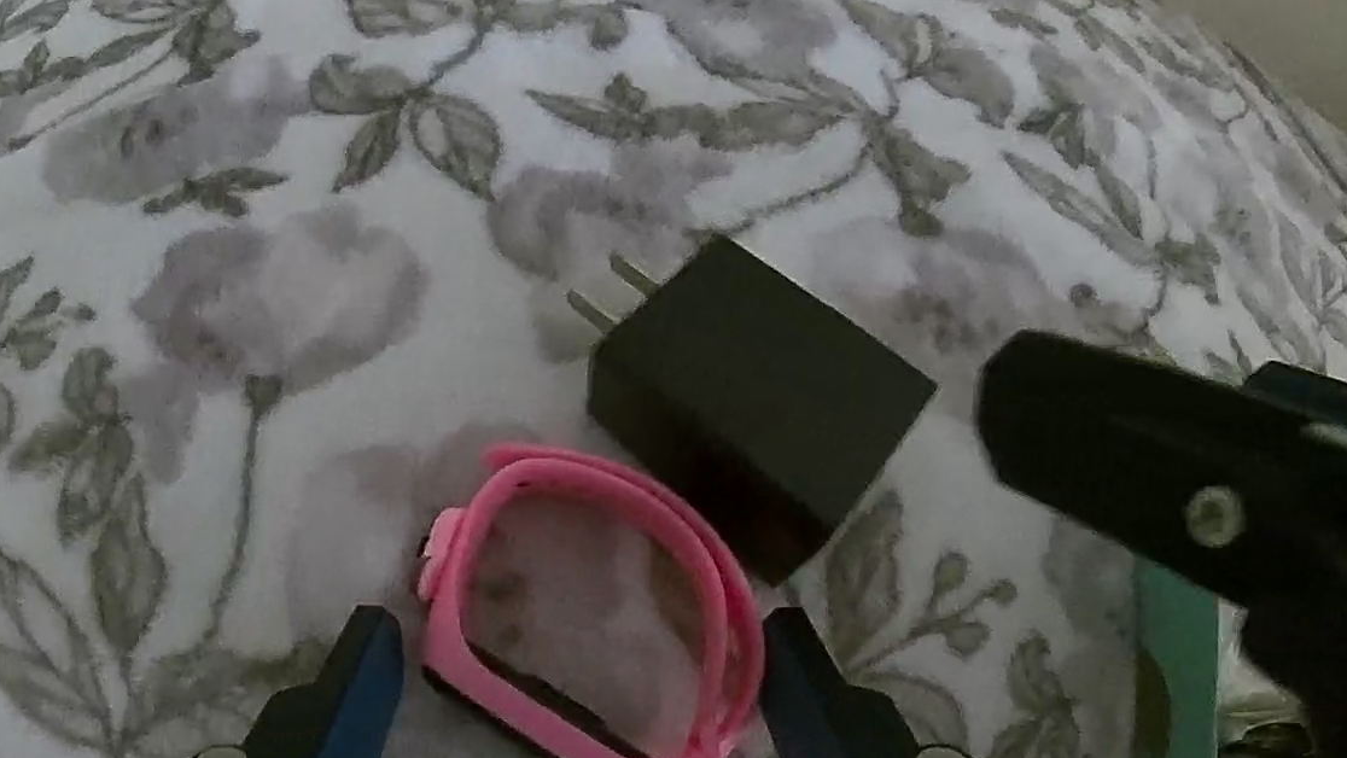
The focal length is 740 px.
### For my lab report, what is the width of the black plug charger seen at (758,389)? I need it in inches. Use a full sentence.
To fit around the black plug charger seen at (758,389), the fingers should spread 2.0 inches.

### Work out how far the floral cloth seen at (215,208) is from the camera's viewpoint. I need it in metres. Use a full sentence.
From where the picture was taken, the floral cloth seen at (215,208) is about 0.161 metres away.

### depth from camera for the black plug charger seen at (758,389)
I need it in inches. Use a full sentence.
The black plug charger seen at (758,389) has a depth from the camera of 4.8 inches.

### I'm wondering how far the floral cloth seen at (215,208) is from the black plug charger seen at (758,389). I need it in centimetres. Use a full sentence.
The actual distance between the black plug charger seen at (758,389) and the floral cloth seen at (215,208) is close to 13.3 centimetres.

